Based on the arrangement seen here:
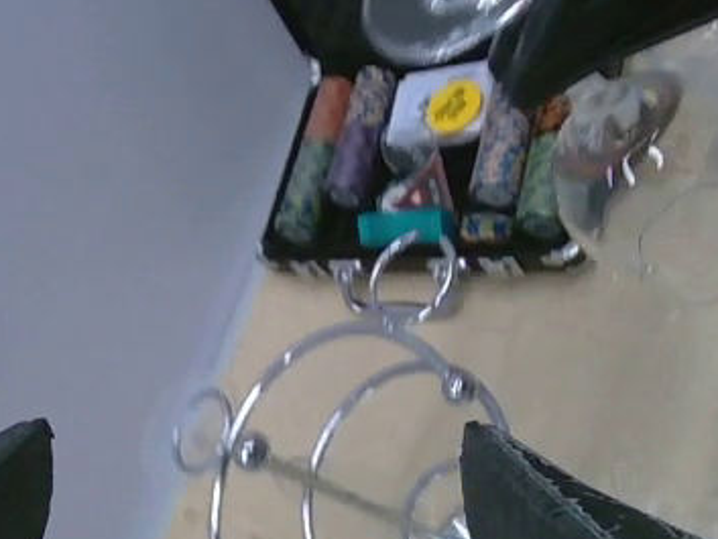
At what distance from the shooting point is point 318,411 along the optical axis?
2.140 feet

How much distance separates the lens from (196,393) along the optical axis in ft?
2.43

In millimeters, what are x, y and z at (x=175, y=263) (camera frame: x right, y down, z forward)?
(-170, -5, 725)

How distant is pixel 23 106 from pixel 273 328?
0.928ft

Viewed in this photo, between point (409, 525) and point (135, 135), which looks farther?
point (135, 135)

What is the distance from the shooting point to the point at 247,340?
0.73m

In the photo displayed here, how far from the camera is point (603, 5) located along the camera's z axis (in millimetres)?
238

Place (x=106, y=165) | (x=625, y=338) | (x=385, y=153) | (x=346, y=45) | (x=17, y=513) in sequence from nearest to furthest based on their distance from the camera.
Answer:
(x=17, y=513), (x=625, y=338), (x=106, y=165), (x=385, y=153), (x=346, y=45)

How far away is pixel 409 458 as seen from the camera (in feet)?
1.93

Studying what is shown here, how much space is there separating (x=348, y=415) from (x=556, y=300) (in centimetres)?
18.5

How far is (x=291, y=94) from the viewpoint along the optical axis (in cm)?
83.2

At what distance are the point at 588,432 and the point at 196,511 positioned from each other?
0.34 meters

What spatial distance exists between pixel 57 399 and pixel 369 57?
0.42 meters

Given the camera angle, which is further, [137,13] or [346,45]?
[346,45]

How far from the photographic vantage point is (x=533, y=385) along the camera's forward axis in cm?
56.5

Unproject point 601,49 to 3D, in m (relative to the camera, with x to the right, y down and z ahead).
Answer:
(0.073, -0.066, 0.249)

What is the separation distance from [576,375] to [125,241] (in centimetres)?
38.7

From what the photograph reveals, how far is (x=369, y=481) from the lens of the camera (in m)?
0.60

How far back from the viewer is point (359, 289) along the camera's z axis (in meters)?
0.68

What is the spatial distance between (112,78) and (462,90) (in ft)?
0.97

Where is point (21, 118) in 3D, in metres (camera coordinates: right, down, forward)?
(-0.261, -0.116, 0.599)

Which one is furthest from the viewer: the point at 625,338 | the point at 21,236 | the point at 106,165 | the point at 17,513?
the point at 106,165

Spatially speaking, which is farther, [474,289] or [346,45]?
[346,45]
